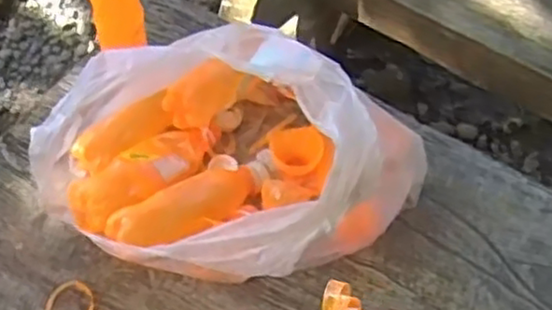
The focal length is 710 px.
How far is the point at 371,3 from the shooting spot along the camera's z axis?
119.3 cm

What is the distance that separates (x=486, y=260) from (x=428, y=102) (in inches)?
37.63

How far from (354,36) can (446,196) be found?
36.68 inches

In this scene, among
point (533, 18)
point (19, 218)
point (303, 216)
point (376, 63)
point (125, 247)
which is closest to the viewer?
point (303, 216)

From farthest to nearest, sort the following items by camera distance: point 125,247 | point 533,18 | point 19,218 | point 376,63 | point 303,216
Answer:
1. point 376,63
2. point 533,18
3. point 19,218
4. point 125,247
5. point 303,216

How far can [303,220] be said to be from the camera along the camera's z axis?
0.549 metres

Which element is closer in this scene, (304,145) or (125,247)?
(125,247)

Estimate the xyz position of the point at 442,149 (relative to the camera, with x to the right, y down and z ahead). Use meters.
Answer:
(0.170, -0.005, 0.741)

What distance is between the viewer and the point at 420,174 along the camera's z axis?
26.44 inches

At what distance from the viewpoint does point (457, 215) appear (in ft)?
2.312

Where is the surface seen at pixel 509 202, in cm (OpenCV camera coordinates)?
(23.2, 4.7, 72.3)

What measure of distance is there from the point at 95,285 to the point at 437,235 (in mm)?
326

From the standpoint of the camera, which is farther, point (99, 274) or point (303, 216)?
point (99, 274)

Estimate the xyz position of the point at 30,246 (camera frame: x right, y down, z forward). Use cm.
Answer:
(-23.2, 8.6, 65.7)

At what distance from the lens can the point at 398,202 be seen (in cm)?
65.2

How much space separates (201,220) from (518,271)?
0.999 feet

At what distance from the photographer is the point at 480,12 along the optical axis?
118.2 cm

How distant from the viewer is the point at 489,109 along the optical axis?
63.31 inches

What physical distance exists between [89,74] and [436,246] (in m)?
0.358

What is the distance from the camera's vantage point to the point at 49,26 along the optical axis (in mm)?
1741

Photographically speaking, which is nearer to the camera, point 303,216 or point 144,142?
point 303,216

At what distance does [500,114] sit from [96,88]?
3.926 feet

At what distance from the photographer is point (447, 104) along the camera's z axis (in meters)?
1.609
